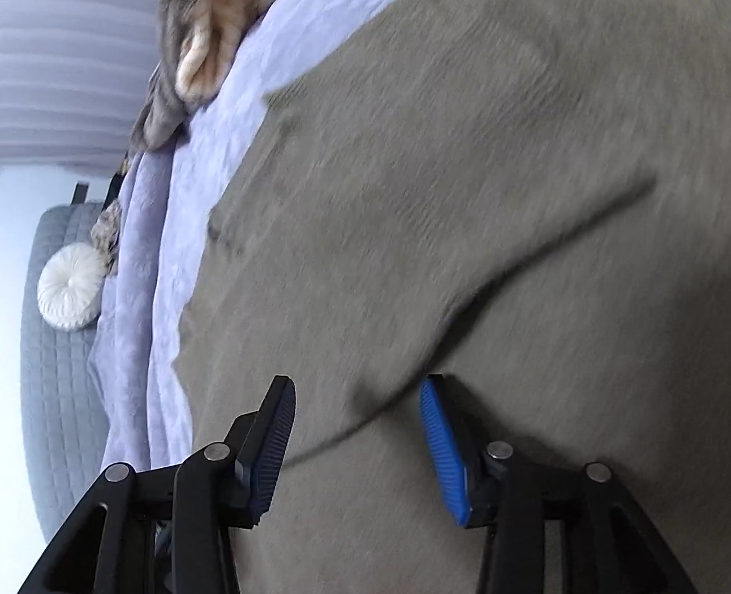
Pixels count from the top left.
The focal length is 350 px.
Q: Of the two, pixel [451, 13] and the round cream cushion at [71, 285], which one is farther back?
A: the round cream cushion at [71, 285]
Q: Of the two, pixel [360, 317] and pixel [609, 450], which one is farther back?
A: pixel [360, 317]
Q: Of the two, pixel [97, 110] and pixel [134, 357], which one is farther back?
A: pixel [97, 110]
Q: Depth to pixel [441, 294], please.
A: roughly 12.0 centimeters
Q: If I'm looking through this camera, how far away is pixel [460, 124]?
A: roughly 11.2 centimeters
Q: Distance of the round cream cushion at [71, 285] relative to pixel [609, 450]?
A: roughly 154.3 centimeters
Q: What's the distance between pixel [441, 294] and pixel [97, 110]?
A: roughly 208.2 centimeters
